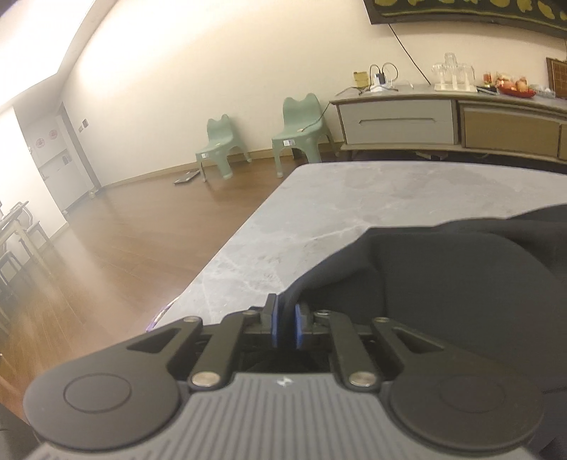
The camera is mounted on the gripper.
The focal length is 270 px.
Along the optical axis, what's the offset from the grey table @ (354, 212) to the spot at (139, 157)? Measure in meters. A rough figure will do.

2.6 meters

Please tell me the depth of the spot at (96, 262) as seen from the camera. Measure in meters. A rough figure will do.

1.8 meters

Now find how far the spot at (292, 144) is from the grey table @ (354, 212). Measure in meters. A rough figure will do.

1.3 meters

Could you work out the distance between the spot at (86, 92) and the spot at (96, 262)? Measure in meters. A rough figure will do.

2.9 meters

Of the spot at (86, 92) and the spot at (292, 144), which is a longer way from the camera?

the spot at (86, 92)

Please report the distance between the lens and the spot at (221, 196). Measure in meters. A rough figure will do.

1.9 meters

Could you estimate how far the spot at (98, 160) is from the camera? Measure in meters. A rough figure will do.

3.6 meters

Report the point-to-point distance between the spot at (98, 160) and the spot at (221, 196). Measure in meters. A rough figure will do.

3.5 meters

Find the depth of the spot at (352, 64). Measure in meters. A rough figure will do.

1.3 meters

